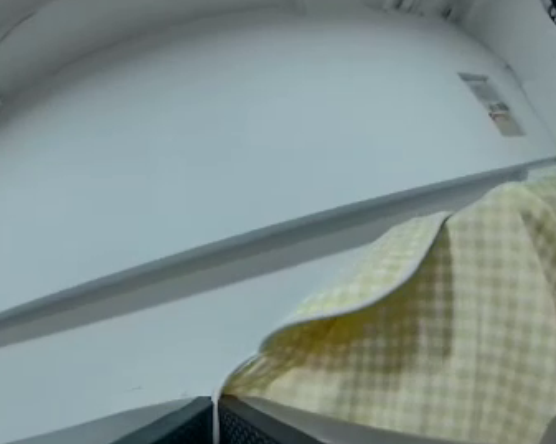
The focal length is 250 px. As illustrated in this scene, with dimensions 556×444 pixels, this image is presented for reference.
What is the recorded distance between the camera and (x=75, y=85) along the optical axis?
118.3 cm

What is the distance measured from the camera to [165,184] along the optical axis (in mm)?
1009

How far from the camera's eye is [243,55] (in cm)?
128.7

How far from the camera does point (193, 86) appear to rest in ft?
3.912

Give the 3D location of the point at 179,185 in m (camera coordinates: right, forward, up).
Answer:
(-0.411, 1.011, 0.165)

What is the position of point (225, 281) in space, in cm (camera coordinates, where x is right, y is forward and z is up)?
(-22.1, 102.9, -25.3)

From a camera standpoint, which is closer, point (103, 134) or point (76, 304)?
point (76, 304)

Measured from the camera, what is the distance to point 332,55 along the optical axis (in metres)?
1.339

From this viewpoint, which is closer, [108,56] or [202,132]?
[202,132]

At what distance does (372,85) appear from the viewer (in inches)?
50.70

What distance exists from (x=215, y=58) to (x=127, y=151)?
70.6cm

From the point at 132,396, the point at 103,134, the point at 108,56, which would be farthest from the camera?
the point at 108,56

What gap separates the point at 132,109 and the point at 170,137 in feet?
1.036

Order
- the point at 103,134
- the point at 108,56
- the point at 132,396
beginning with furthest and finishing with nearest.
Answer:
the point at 108,56 > the point at 103,134 > the point at 132,396

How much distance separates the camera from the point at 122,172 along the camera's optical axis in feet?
3.325

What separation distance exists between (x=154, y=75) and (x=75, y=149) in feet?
1.949

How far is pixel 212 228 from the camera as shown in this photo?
37.95 inches

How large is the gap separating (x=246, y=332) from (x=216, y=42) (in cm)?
157.1

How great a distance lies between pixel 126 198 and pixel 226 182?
454 mm

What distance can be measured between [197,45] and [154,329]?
1.568 m

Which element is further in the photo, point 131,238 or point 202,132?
point 202,132

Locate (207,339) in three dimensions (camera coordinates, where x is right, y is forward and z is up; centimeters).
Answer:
(-28.9, 94.9, -49.7)

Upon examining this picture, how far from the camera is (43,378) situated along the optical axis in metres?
0.769
